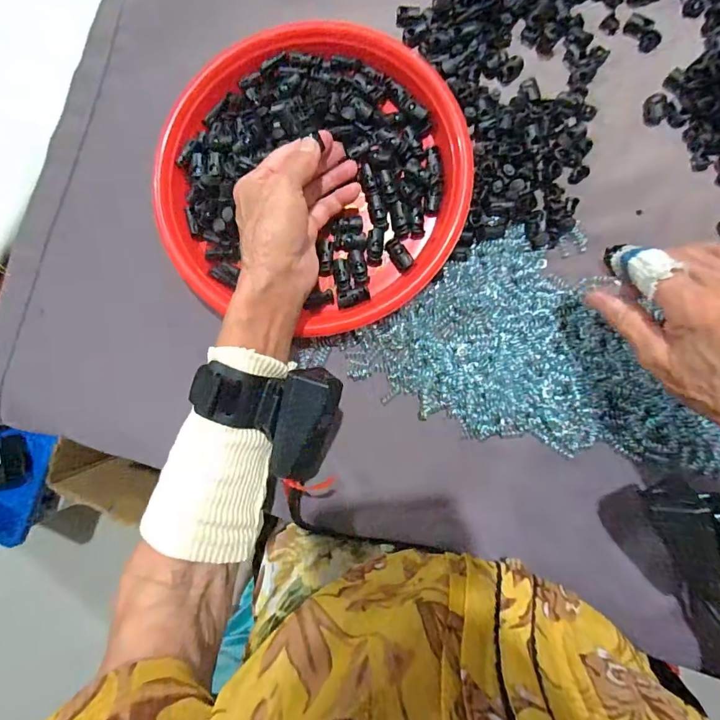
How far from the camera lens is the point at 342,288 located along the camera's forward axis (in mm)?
356

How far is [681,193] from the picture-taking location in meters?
0.344

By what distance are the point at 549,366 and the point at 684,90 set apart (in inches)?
9.69

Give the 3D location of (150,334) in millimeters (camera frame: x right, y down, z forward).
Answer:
(-228, -30, 462)

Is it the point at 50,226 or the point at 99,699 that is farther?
the point at 50,226

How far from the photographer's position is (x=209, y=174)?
342 millimetres

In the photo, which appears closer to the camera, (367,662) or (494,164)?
(367,662)

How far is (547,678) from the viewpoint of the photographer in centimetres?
25.8

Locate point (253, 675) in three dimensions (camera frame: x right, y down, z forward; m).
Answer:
(-0.052, 0.149, 0.224)

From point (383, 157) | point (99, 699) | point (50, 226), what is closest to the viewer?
point (99, 699)

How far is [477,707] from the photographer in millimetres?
222

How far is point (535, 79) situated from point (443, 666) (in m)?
0.413

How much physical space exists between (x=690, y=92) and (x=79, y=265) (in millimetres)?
547

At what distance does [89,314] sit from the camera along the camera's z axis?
413 mm

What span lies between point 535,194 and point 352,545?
312 mm

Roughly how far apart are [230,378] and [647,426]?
305 mm

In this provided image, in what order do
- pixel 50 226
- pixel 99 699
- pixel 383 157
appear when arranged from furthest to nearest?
pixel 50 226, pixel 383 157, pixel 99 699

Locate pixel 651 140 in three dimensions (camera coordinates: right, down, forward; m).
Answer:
(0.235, -0.179, 0.346)

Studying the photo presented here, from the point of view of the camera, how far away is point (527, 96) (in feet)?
1.135

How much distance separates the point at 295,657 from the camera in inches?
9.35

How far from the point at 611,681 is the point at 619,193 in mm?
326

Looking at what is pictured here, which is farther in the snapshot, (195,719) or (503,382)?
(503,382)

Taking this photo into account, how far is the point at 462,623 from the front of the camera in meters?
0.257
